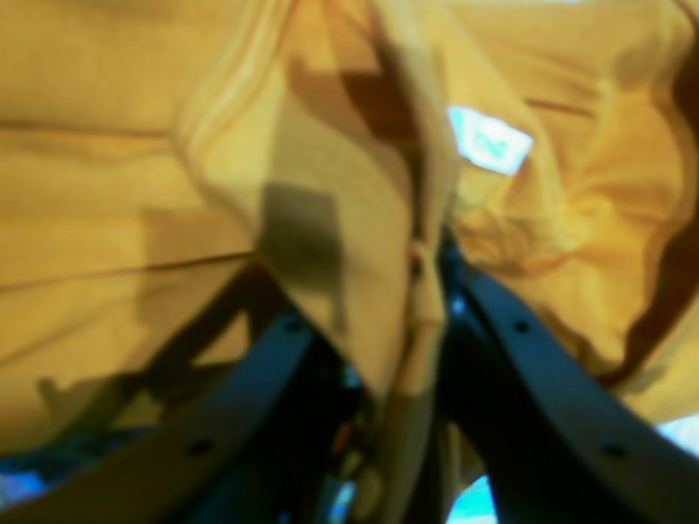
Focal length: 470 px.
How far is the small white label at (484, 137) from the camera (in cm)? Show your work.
Actual span ≈ 1.5 cm
Opposite edges: (472, 162), (495, 117)
Apparent span = sqrt((495 - 472)^2 + (162 - 117)^2) = 51 px
Distance = focal length * actual span / apparent span = 470 * 1.5 / 51 = 13.8 cm
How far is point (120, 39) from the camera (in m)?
0.113
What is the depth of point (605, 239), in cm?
16.0
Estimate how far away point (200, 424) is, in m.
0.064
